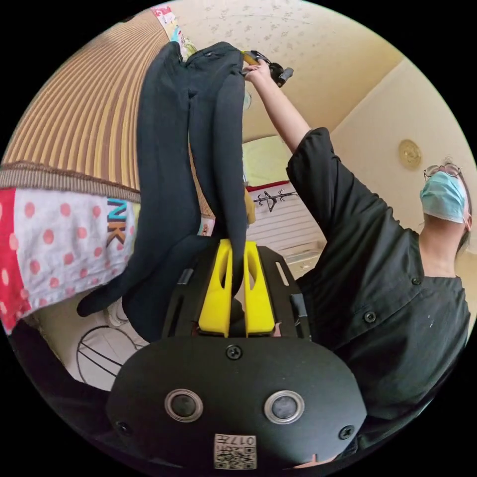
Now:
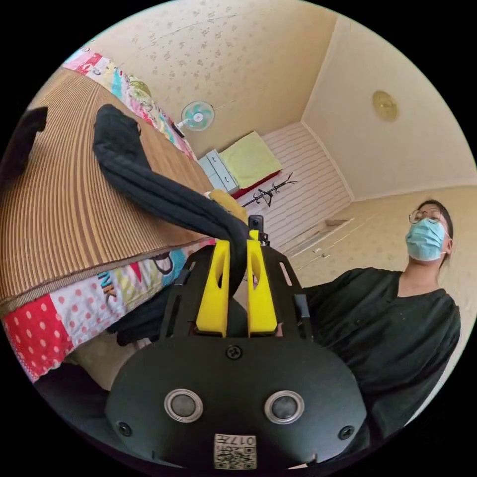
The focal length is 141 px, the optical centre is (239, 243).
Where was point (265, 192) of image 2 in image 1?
[270, 196]
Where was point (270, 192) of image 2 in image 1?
[274, 198]
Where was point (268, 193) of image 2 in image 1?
[273, 198]
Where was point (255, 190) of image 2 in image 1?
[261, 191]
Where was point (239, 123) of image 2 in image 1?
[268, 123]
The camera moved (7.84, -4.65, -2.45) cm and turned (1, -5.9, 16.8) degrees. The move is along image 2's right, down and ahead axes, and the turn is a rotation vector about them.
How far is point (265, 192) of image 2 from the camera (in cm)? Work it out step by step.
Same point in image 1: (270, 196)
Lens distortion: small
Corrected for the turn = (270, 196) rotated by (-1, 5.9, -16.8) degrees = (270, 188)
Parallax in x = 270 - 265 = 5 px, too small to triangulate
Estimated depth ≈ 240.7 cm
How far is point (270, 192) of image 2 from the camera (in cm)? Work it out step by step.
Same point in image 1: (274, 198)
Lens distortion: small
Corrected for the turn = (274, 198) rotated by (-1, 5.9, -16.8) degrees = (275, 189)
Parallax in x = 275 - 270 = 5 px, too small to triangulate
Estimated depth ≈ 240.6 cm
